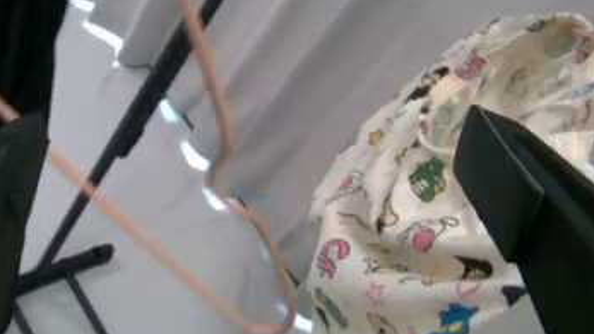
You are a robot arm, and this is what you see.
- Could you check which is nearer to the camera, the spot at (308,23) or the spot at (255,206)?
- the spot at (308,23)
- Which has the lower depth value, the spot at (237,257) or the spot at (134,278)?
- the spot at (134,278)
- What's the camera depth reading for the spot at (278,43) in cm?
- 153 centimetres
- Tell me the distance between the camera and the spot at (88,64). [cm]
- 169 centimetres
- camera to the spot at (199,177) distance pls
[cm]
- 168 centimetres
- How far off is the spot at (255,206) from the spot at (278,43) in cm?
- 51 centimetres
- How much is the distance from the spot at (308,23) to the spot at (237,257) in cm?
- 67 centimetres
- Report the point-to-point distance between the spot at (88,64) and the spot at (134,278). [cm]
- 75 centimetres
